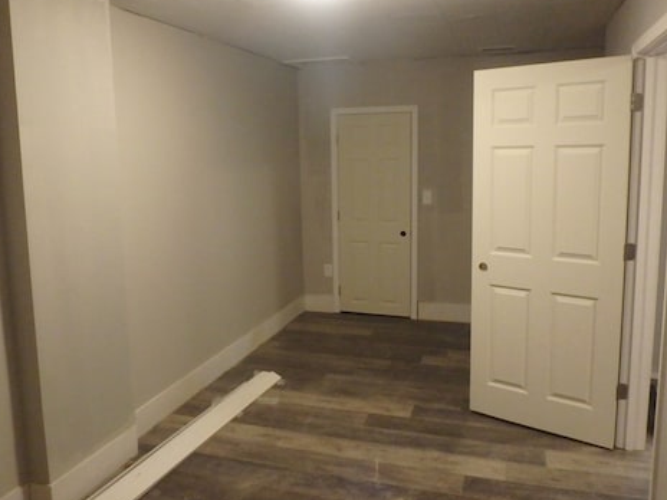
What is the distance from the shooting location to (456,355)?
4.35 m

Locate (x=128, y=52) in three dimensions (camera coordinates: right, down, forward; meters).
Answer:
(-1.14, -1.09, 2.97)

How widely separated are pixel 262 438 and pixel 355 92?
330 centimetres

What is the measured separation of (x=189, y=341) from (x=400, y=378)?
1.50m

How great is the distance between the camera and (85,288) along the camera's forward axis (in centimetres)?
263

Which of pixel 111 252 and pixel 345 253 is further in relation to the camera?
pixel 345 253

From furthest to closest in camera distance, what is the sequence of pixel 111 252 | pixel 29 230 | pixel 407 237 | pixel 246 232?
pixel 407 237 → pixel 246 232 → pixel 111 252 → pixel 29 230

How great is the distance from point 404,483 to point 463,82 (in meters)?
3.46

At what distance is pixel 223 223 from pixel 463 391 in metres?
2.05

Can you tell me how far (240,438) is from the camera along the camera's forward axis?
10.3 ft

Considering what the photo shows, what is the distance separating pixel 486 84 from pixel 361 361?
227 cm

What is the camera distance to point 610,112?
2733 millimetres

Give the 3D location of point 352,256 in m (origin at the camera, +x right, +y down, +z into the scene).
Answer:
(0.19, 0.06, 5.41)

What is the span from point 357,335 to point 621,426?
7.64 ft

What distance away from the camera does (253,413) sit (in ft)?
11.2

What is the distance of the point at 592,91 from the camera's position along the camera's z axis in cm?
277

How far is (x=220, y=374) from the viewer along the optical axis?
401 centimetres

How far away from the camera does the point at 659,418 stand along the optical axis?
2127 millimetres

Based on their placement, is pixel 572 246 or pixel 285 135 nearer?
pixel 572 246

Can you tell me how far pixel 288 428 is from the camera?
3.23 meters

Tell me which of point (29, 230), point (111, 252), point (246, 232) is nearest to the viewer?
point (29, 230)

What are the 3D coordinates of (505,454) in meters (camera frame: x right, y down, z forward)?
(0.90, 1.08, 2.94)
